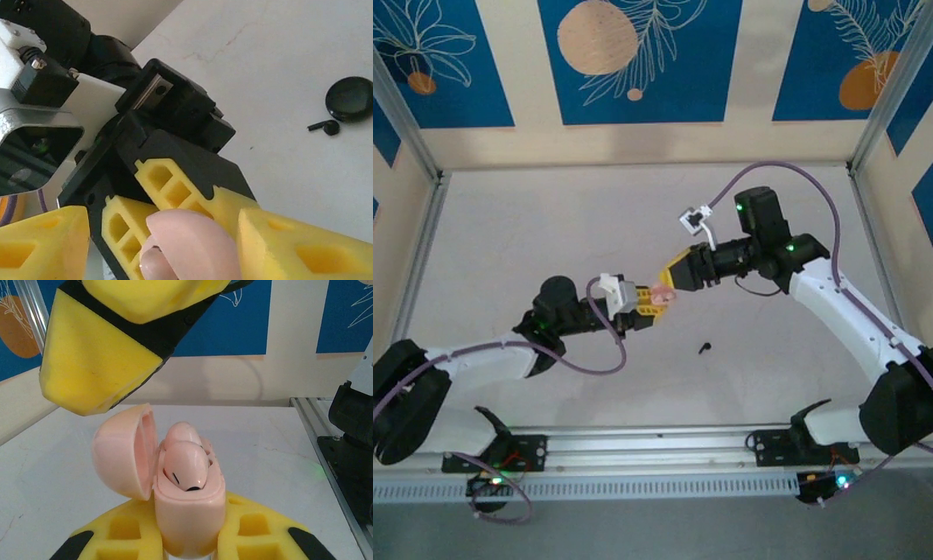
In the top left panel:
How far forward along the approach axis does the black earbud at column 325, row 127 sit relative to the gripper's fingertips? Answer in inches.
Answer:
9.0 inches from the fingertips.
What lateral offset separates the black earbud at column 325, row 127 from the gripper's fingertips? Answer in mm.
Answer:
Around 169 millimetres to the right.
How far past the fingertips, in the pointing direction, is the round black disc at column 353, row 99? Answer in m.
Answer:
I'd say 0.225 metres.
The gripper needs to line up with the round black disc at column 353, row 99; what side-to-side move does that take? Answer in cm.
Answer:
Close to 18.8 centimetres to the right.
